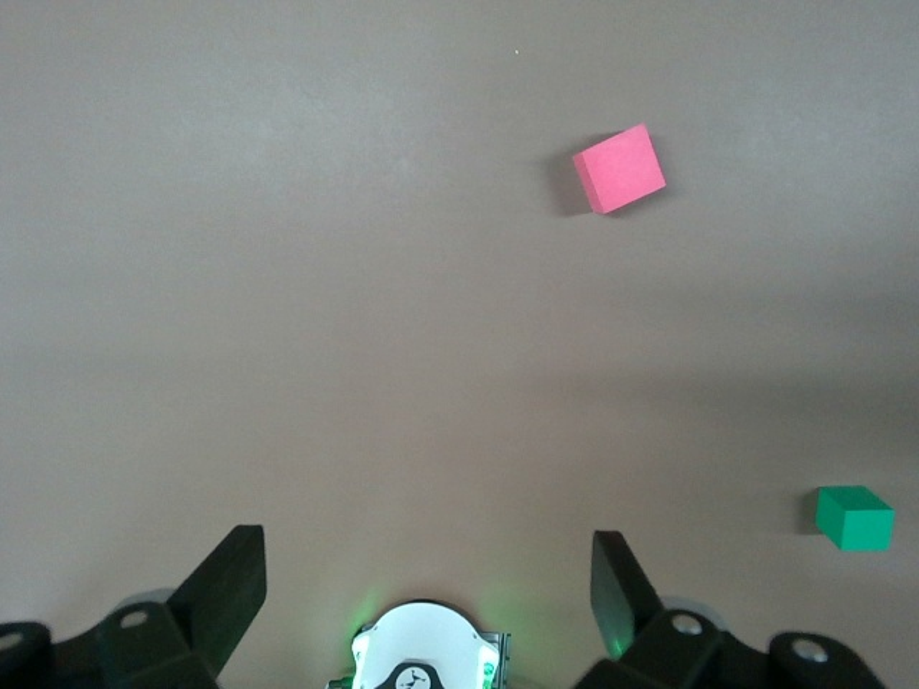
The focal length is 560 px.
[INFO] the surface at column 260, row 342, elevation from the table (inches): 0.0
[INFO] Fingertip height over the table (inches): 17.6
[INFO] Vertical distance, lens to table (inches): 23.1
